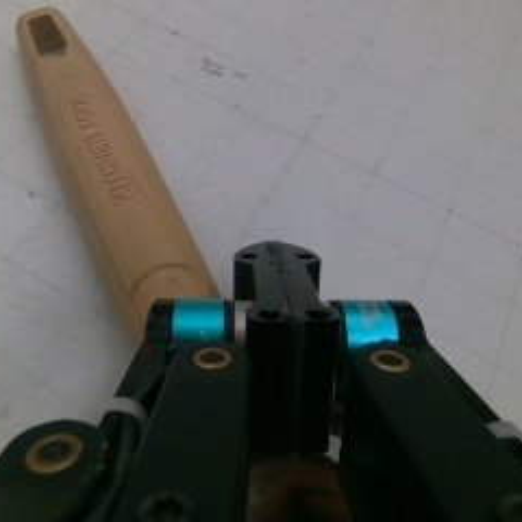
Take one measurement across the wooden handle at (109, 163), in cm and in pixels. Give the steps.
Actual span ≈ 2.2 cm
Endpoints: (66, 185), (144, 146)
Span in pixels = √((144 - 66)² + (185 - 146)²) = 87 px
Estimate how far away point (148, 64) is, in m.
0.154
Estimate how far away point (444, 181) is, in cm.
14.2
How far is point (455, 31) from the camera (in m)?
0.180
